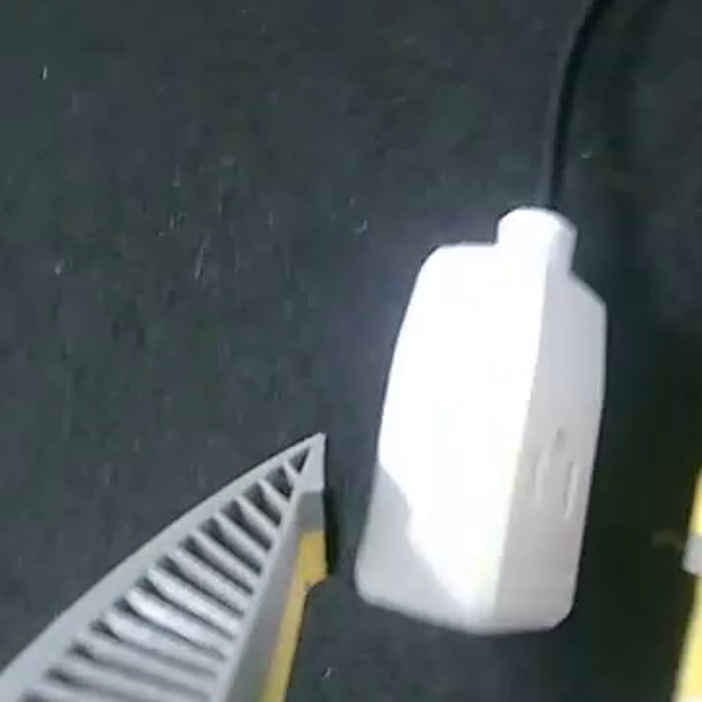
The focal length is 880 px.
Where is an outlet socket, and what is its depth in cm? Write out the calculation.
Position in the image: (484, 396)
Endpoints: (457, 629), (520, 208)
Size in pixels = √((520 − 457)² + (629 − 208)²) = 426 px
Actual size ≈ 5.7 cm
Depth = focal length × actual size / size in pixels = 880 × 5.7 / 426 = 11.8 cm
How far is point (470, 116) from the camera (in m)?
0.161
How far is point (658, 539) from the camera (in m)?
0.129
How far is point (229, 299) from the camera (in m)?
0.176
